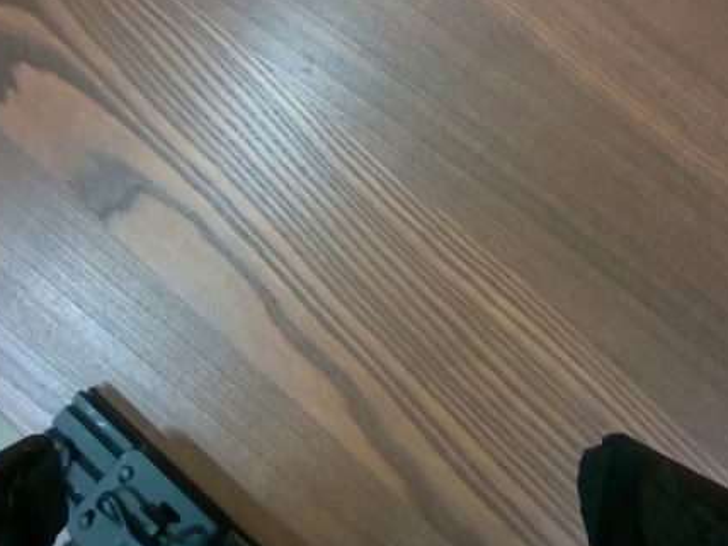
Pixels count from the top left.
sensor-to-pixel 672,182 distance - 348 mm
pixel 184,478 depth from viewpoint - 336 mm
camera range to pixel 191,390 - 351 mm
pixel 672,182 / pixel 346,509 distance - 286 mm
